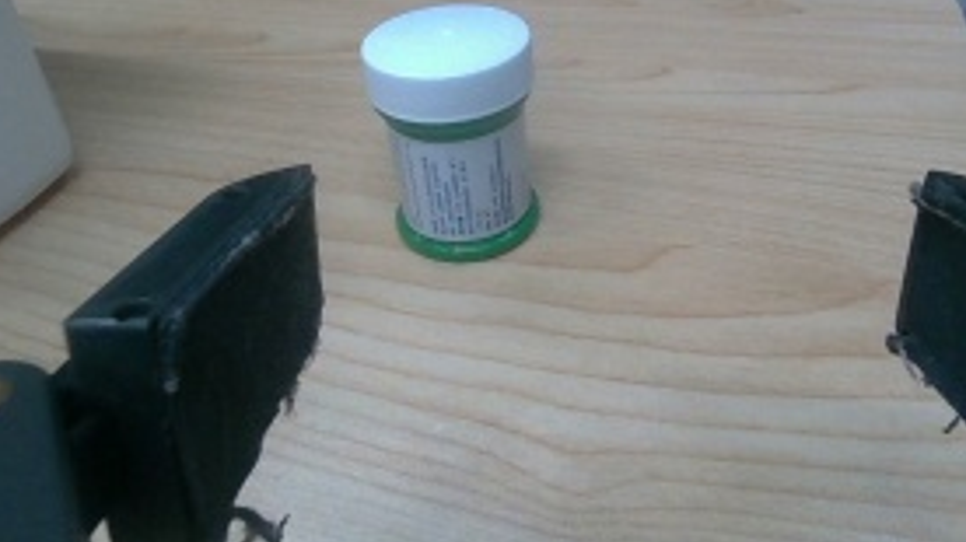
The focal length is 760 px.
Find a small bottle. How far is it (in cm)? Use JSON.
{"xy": [449, 68], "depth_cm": 16.8}
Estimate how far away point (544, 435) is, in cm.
15.1
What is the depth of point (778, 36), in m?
0.288
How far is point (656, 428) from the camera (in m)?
0.151
